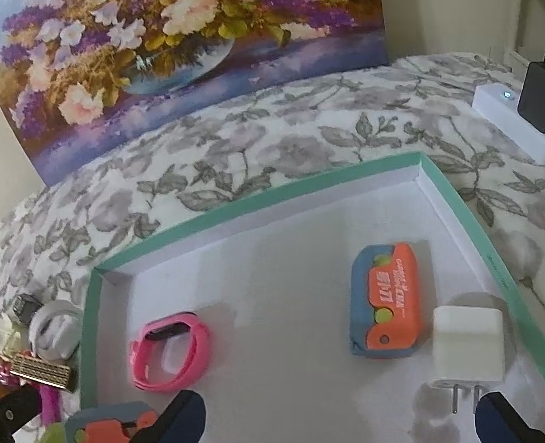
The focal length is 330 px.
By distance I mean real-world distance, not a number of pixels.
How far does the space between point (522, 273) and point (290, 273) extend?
0.17 metres

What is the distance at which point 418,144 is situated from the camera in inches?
11.27

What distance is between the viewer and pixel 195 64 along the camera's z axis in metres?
0.41

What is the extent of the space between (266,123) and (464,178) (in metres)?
0.22

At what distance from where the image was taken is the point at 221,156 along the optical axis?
0.35 metres

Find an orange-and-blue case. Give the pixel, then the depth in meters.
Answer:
(386, 308), 0.170 meters

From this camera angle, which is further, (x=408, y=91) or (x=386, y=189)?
(x=408, y=91)

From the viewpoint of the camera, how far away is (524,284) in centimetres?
17.2

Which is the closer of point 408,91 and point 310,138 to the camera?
point 310,138

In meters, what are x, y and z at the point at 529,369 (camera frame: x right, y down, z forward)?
(0.150, 0.081, 0.133)

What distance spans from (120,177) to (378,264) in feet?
1.15

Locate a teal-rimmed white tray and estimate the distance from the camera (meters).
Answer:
(246,210), 0.254 meters

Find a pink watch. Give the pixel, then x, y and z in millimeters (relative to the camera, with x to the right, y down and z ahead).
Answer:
(169, 353), at (-78, 89, 214)

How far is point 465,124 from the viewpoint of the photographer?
293 millimetres

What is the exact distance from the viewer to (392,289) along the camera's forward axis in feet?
0.57

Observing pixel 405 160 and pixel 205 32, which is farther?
pixel 205 32

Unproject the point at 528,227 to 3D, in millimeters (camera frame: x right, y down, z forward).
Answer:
(198, -7, 200)

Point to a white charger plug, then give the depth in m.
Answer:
(470,346), 0.136 m

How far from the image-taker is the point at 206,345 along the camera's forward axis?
0.650 ft

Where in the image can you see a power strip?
[517,124]

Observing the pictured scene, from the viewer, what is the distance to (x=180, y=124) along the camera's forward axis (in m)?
0.44
